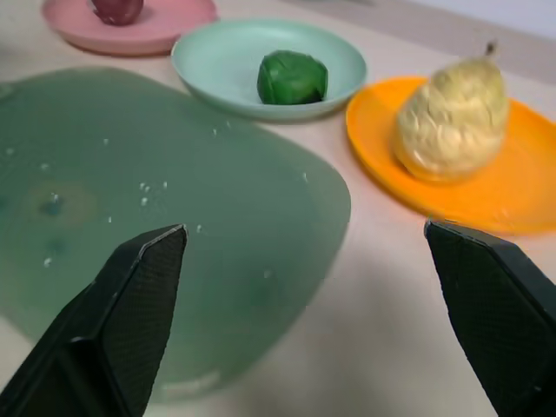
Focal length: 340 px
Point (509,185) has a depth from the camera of 256 mm.
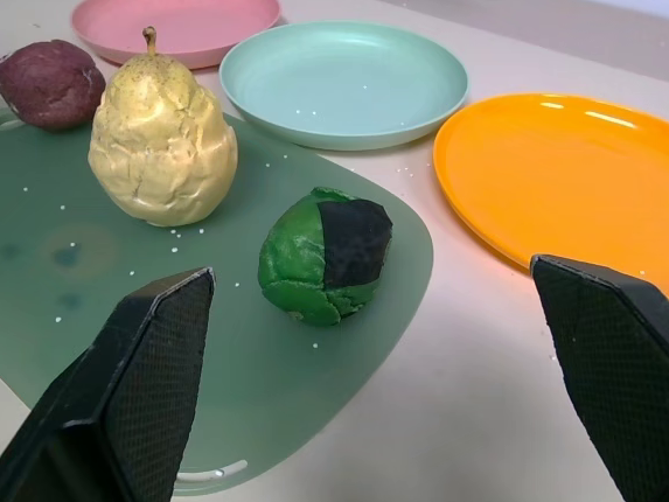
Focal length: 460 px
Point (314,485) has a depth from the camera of 168 mm.
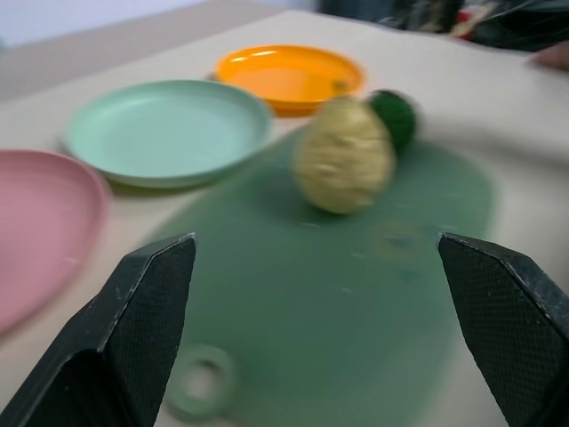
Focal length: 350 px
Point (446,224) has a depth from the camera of 272 mm.
